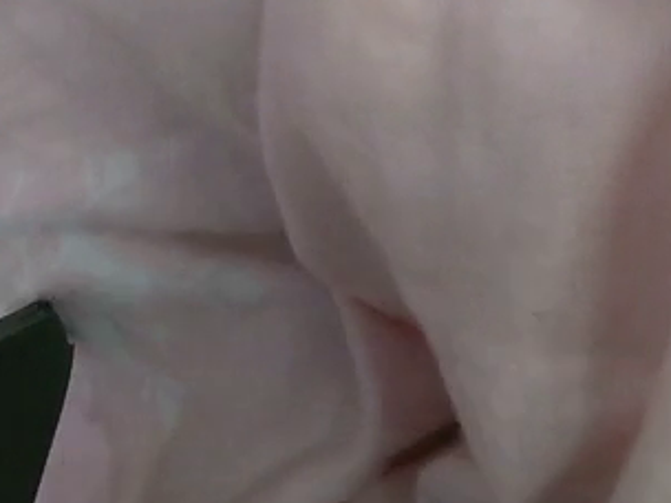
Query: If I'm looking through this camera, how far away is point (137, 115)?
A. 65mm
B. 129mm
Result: B
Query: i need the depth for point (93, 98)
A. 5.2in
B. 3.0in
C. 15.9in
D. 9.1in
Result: A
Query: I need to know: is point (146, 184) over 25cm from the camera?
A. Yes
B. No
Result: B
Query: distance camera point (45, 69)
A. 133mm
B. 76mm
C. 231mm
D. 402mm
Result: A
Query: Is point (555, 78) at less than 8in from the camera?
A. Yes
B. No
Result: A
